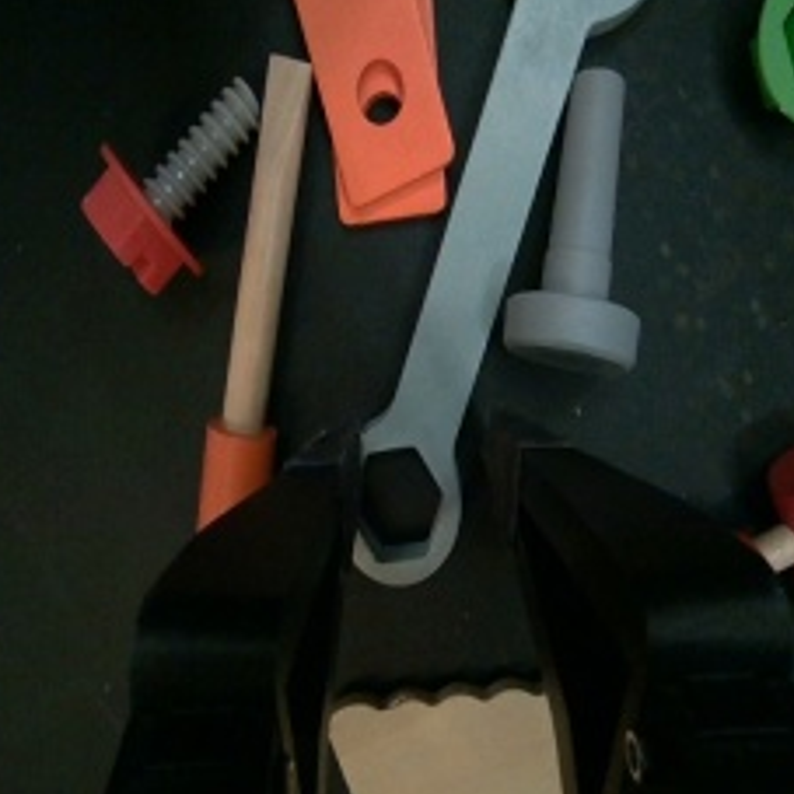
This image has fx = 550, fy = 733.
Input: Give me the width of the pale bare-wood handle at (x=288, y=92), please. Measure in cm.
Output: 1.1 centimeters
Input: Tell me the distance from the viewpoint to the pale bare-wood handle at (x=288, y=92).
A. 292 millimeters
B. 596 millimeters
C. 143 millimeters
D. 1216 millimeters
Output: C
